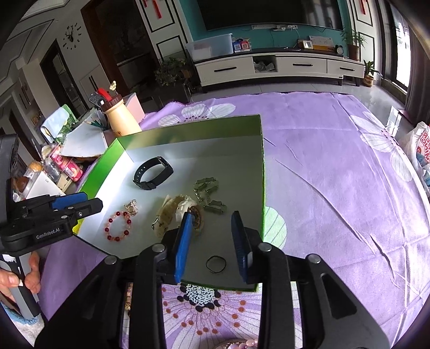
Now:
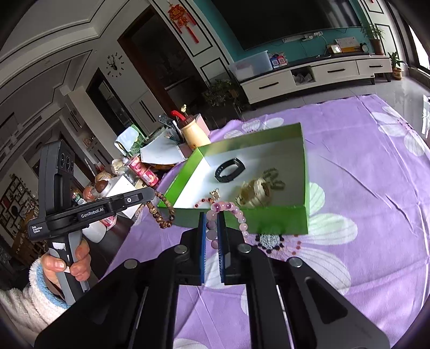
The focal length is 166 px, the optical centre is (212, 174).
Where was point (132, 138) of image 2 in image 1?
[61, 121]
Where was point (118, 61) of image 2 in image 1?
[76, 32]
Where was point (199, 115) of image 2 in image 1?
[133, 94]
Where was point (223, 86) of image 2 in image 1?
[176, 65]
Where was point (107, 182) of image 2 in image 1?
[28, 180]
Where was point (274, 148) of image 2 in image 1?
[216, 147]
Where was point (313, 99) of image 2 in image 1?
[273, 88]
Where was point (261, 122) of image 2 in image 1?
[206, 108]
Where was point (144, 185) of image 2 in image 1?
[68, 180]
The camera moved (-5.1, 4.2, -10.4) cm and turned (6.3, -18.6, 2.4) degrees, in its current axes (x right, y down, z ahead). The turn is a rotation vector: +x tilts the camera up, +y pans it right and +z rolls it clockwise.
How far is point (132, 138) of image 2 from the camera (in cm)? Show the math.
Same point in image 1: (61, 121)
Lens distortion: too large to triangulate
Depth by eye ≈ 69.8 cm
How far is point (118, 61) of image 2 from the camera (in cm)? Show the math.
Same point in image 1: (76, 32)
Lens distortion: too large to triangulate
Depth by eye ≈ 209.0 cm
